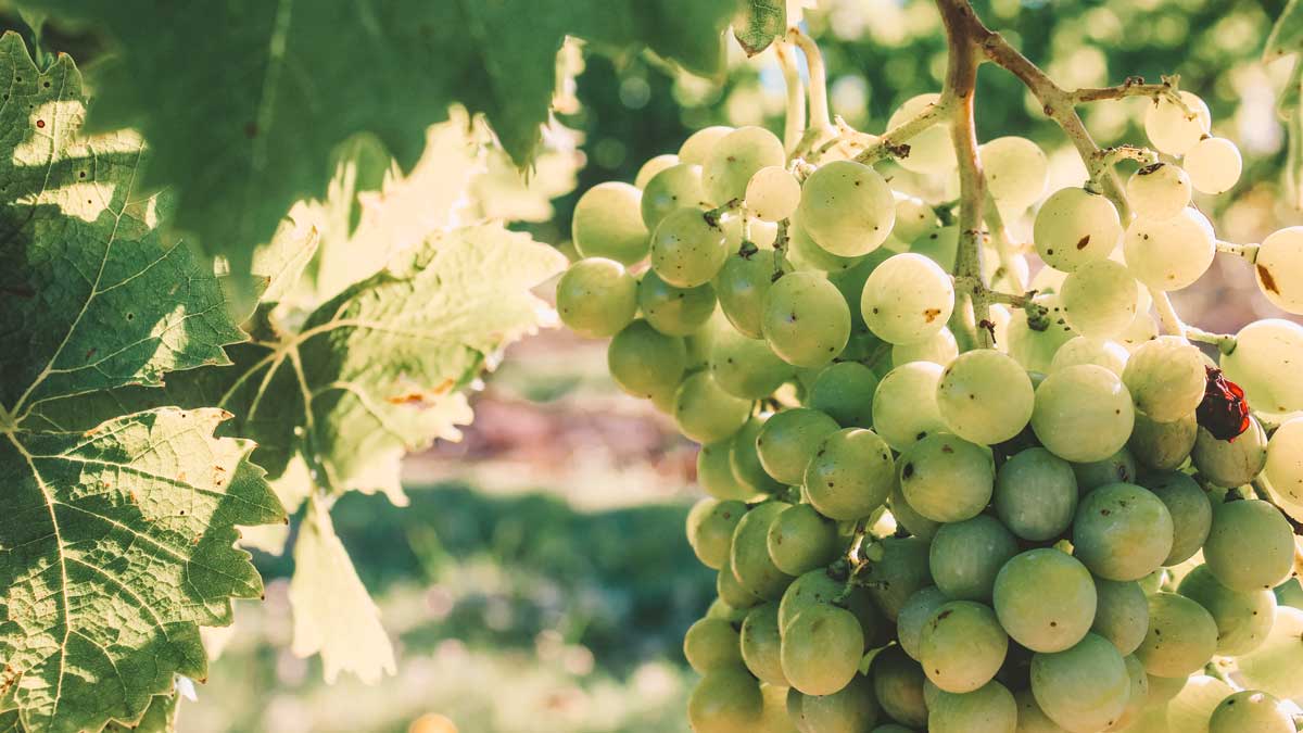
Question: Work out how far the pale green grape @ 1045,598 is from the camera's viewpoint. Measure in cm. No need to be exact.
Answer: Depth: 22 cm.

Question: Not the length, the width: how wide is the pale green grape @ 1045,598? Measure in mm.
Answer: Probably around 15 mm.

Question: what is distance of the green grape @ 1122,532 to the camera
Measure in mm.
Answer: 227 mm or so.

